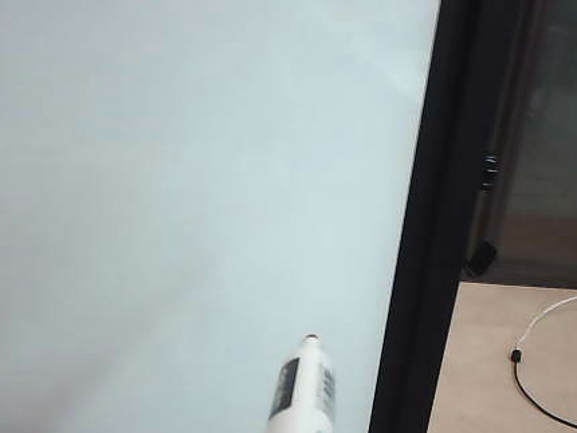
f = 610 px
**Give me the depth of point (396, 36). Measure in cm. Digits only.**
31

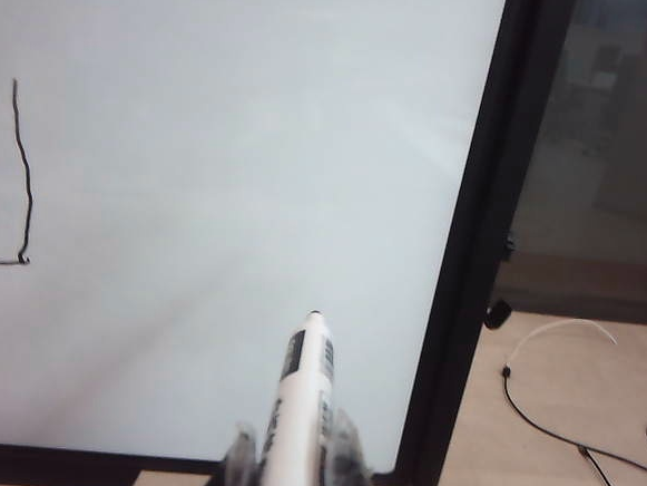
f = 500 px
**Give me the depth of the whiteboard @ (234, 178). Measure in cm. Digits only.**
34

